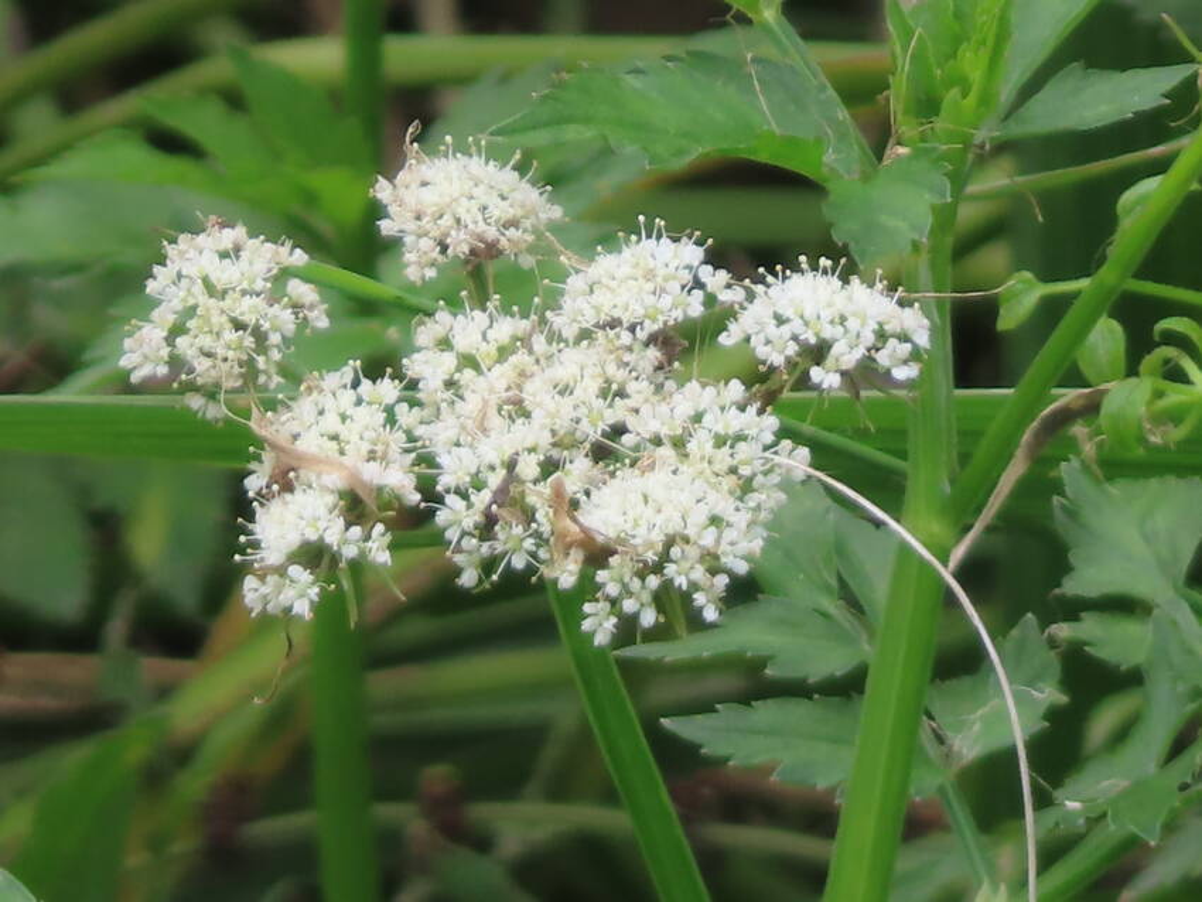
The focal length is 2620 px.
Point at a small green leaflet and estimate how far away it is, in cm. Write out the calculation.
Location: (700, 113)
Endpoints: (497, 127), (853, 125)
Size in pixels = sqrt((853 - 497)**2 + (127 - 125)**2) = 356 px
True size ~ 2.7 cm
Distance from the camera = focal length * true size / size in pixels = 2620 * 2.7 / 356 = 19.9 cm
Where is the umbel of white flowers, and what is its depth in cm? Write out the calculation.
Location: (518, 405)
Endpoints: (133, 376), (908, 376)
Size in pixels = 908 - 133 = 775 px
True size ~ 5.8 cm
Distance from the camera = focal length * true size / size in pixels = 2620 * 5.8 / 775 = 19.6 cm
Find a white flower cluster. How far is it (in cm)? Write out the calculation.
Location: (324, 485)
Endpoints: (270, 612), (381, 378)
Size in pixels = sqrt((381 - 270)**2 + (612 - 378)**2) = 259 px
True size ~ 2.0 cm
Distance from the camera = focal length * true size / size in pixels = 2620 * 2.0 / 259 = 20.2 cm
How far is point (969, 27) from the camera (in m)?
0.202
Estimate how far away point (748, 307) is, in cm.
19.6
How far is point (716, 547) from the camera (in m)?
0.190
